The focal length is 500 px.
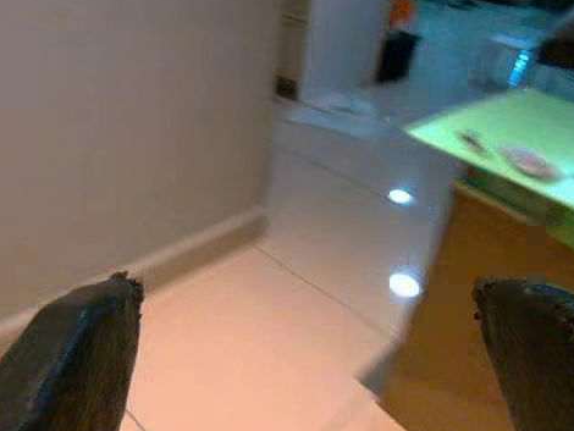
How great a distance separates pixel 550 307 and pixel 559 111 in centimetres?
92.9

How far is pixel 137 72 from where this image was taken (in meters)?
0.892

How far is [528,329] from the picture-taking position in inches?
3.31

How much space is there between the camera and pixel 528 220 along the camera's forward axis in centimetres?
63.0

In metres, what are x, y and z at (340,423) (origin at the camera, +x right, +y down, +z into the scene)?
(0.100, 0.392, 0.922)

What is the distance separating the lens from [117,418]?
8.7 cm

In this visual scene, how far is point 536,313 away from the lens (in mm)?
82

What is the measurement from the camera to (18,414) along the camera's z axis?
5.6cm

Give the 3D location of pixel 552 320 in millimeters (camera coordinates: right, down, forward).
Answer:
(41, 16, 78)

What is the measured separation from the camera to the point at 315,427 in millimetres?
911

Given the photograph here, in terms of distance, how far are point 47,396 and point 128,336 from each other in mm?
32

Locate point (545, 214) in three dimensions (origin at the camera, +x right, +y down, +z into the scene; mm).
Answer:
(299, -1, 586)

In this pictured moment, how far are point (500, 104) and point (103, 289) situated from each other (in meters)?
0.901

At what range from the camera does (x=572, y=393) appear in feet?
0.236

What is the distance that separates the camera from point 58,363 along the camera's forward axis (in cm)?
6.4

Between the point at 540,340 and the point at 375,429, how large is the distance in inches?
36.60

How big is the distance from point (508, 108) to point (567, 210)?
35.6cm
